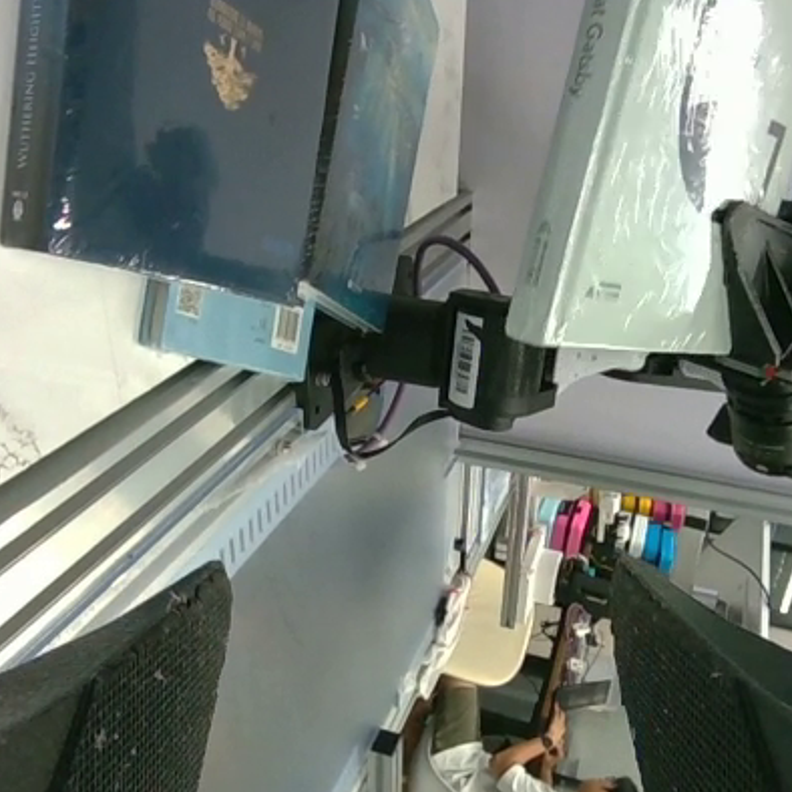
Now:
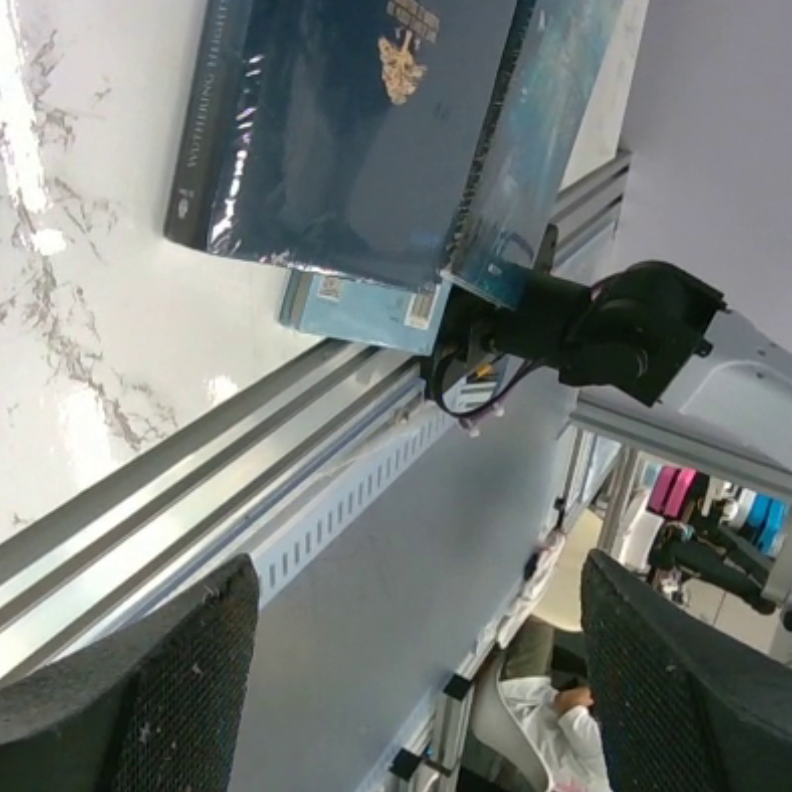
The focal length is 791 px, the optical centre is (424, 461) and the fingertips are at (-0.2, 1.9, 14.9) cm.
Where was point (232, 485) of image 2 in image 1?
[111, 518]
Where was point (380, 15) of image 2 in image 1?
[202, 20]
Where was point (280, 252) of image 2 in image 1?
[130, 256]
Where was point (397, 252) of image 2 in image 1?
[252, 259]
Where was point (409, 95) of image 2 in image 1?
[241, 102]
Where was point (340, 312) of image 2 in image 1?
[202, 331]
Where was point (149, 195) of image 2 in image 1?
out of view
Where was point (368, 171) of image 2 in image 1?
[211, 176]
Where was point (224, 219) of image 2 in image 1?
[64, 218]
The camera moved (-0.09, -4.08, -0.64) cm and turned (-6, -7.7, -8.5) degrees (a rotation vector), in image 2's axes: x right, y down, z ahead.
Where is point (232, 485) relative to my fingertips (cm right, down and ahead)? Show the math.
Same point in image 1: (111, 518)
Lens distortion: small
Corrected for the turn = (111, 518) rotated by (6, 7.7, 8.5) degrees = (229, 397)
Disparity in y = 397 - 485 = -88 px
Pixels from centre = 397 - 461 = -64 px
Depth = (focal length · move down - pixels from centre · move ahead) / disparity = (791 · (-4.08) - (-64) · (-0.64)) / (-88) = (-3227.28 - 40.96) / (-88) = -3268.24 / (-88) = 37.1 cm
Right of the camera = (x - centre x) · depth / focal length = (232 - 424) · 37.1 / 791 = -9.0 cm
Down from the camera = (y - centre y) · depth / focal length = (485 - 461) · 37.1 / 791 = 1.1 cm
Offset = (right, down, depth) - fingertips = (-9.0, 1.1, 37.1) - (-0.2, 1.9, 14.9) = (-8.8, -0.8, 22.2) cm
Is that point where the fingertips would close? no
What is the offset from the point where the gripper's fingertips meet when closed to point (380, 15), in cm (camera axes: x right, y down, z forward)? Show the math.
Same point in image 1: (202, 20)
Lens distortion: small
Corrected for the turn = (202, 20) rotated by (6, 7.7, 8.5) degrees = (378, -105)
Disparity in y = -105 - 15 = -120 px
Pixels from centre = -105 - 461 = -566 px
Depth = (focal length · move down - pixels from centre · move ahead) / disparity = (791 · (-4.08) - (-566) · (-0.64)) / (-120) = (-3227.28 - 362.24) / (-120) = -3589.52 / (-120) = 29.9 cm
Right of the camera ≈ -1.7 cm
Down from the camera ≈ -17.1 cm
Offset = (right, down, depth) - fingertips = (-1.7, -17.1, 29.9) - (-0.2, 1.9, 14.9) = (-1.5, -19.0, 15.0) cm
Is that point where the fingertips would close? no
